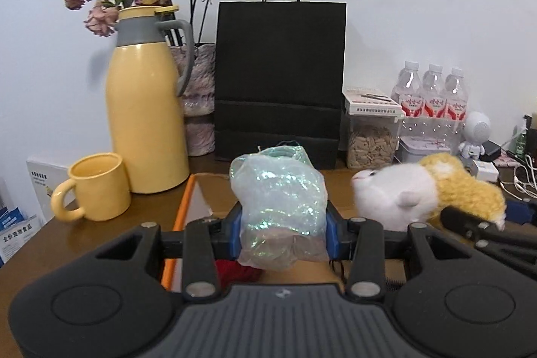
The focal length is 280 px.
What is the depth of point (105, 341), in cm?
3.6
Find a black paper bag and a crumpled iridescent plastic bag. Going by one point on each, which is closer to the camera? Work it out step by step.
Black paper bag: at (280, 84), depth ~ 52.5 cm
Crumpled iridescent plastic bag: at (280, 201), depth ~ 12.8 cm
Depths: 12.8 < 52.5
Closer to the camera: crumpled iridescent plastic bag
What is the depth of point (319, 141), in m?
0.544
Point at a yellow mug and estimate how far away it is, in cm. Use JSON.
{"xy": [95, 189], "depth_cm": 33.4}
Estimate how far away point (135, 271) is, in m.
0.060
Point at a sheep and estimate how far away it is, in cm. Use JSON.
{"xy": [416, 193], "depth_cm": 18.1}
